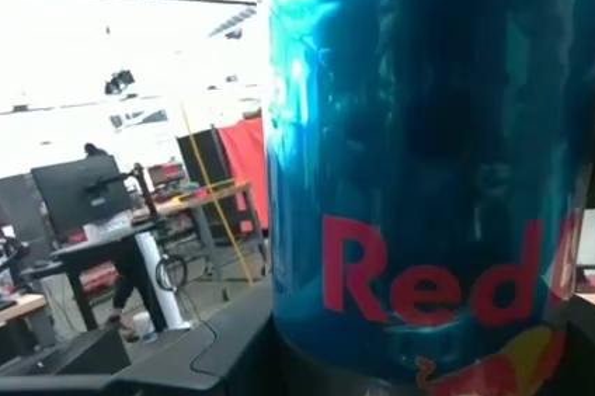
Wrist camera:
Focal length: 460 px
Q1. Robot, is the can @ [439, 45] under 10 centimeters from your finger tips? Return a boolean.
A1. True

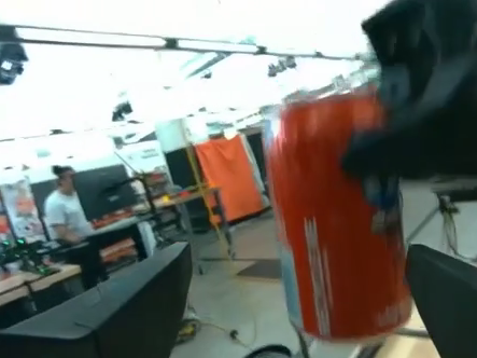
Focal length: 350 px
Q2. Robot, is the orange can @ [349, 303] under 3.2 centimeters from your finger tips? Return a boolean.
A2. False

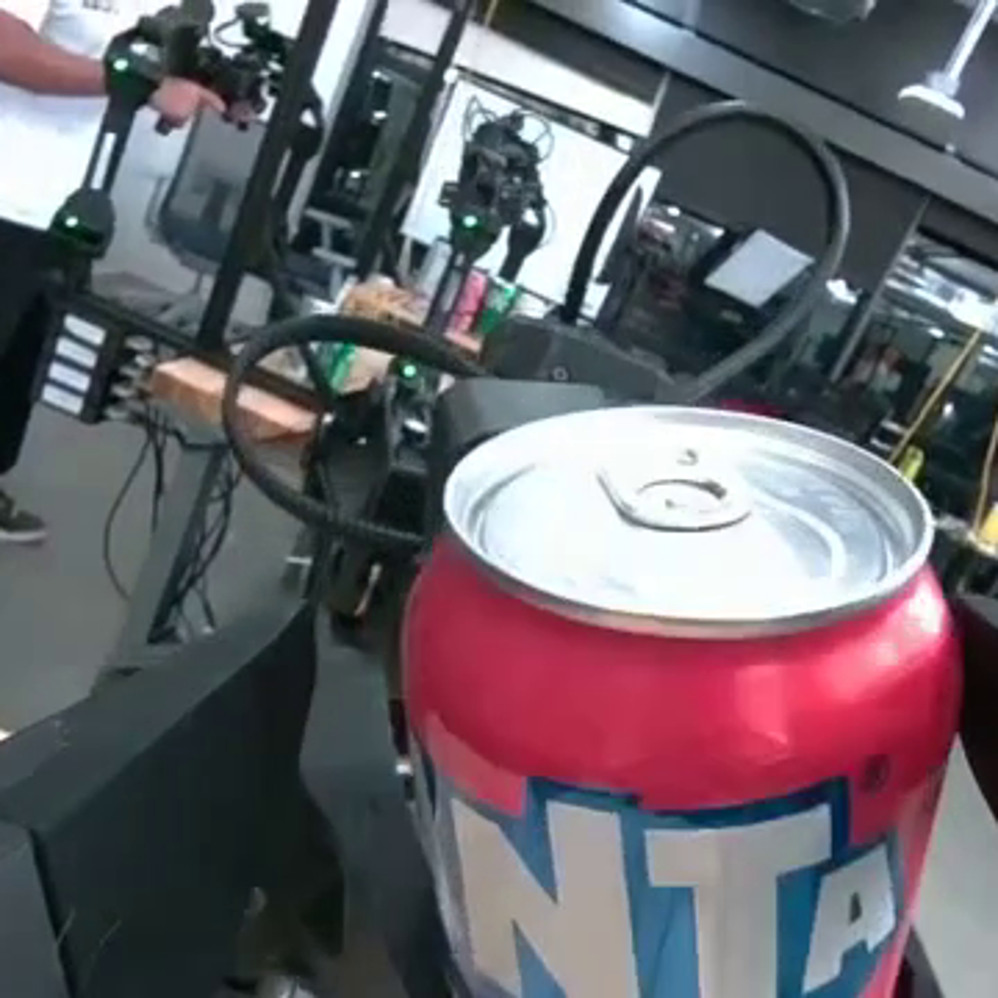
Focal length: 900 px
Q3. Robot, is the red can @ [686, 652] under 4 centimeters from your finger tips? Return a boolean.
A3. True

